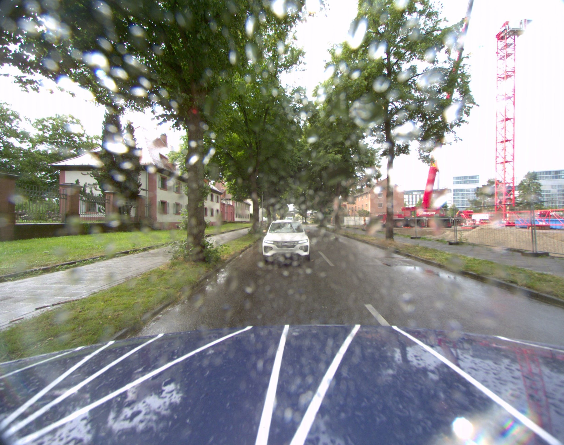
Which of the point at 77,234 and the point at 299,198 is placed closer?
the point at 77,234

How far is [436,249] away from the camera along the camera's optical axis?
998cm

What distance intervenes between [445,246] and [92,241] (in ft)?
63.7

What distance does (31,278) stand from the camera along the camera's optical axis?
207 inches

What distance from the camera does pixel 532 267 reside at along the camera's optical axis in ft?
20.8

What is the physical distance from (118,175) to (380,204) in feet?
198

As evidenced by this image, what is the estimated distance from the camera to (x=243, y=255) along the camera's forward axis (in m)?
9.61

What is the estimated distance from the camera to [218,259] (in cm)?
707

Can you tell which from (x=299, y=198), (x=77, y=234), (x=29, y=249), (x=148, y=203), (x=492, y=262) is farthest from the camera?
(x=299, y=198)

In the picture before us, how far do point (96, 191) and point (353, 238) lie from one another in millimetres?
27803

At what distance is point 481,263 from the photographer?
690cm

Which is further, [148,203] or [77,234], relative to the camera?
[148,203]

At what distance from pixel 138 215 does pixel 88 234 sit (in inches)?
224

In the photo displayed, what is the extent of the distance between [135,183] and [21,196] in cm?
827

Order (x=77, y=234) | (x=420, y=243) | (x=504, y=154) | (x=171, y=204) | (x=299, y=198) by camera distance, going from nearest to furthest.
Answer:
(x=420, y=243)
(x=77, y=234)
(x=171, y=204)
(x=504, y=154)
(x=299, y=198)

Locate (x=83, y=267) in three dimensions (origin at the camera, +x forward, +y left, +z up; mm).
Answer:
(6493, 5980, -1366)

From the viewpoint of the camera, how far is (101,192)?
19.9m

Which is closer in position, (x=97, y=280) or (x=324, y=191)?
(x=97, y=280)

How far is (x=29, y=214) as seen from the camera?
15.1m

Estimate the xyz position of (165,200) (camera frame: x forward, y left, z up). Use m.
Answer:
(26.02, 14.23, 2.62)

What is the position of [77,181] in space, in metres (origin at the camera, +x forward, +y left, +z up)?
(20.03, 19.06, 3.82)

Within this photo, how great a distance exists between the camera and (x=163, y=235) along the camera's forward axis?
52.0 feet

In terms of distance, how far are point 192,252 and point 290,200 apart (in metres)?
58.0
